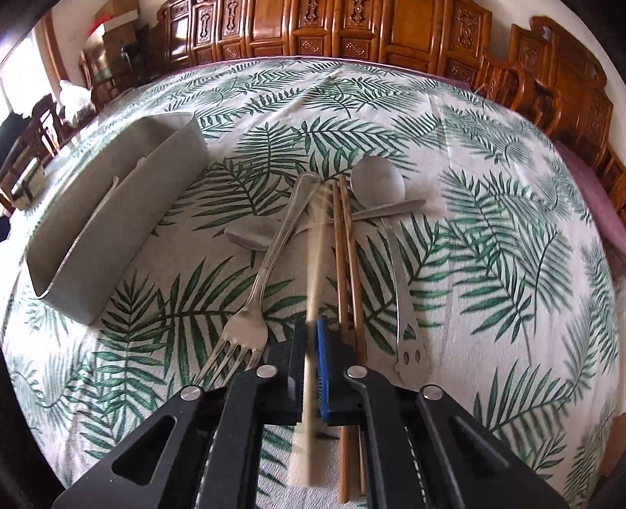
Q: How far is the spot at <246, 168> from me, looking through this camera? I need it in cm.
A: about 20.6 centimeters
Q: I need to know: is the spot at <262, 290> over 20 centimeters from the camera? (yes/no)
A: no
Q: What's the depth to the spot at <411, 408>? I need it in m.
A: about 0.064 meters
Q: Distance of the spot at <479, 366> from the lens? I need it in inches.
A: about 4.3 inches
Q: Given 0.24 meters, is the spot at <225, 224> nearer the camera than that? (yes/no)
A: yes
